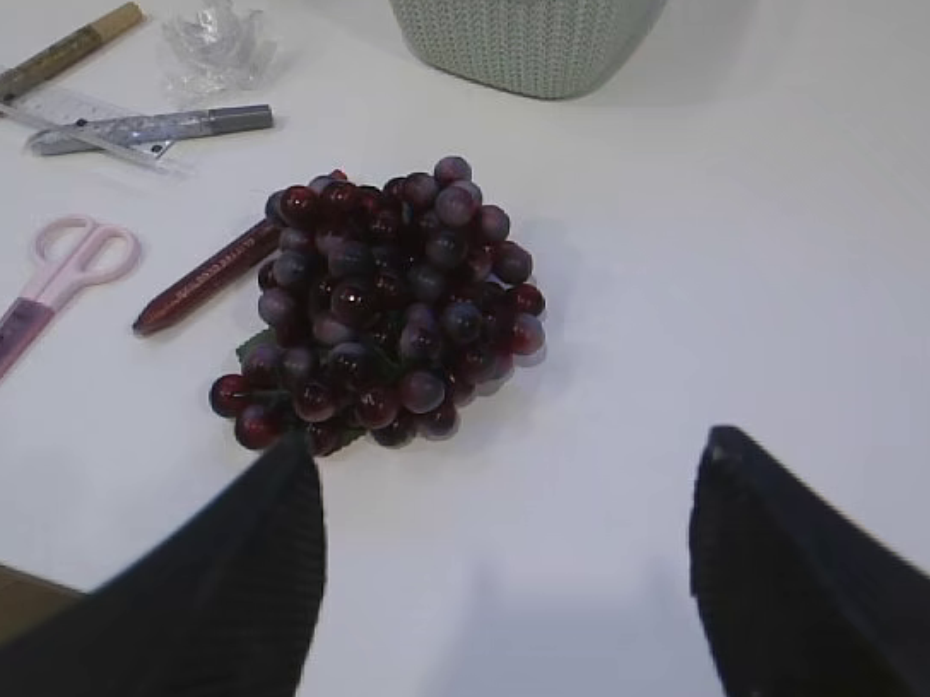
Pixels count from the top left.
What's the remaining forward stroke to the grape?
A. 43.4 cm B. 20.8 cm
B.
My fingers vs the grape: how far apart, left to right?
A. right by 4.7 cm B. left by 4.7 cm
B.
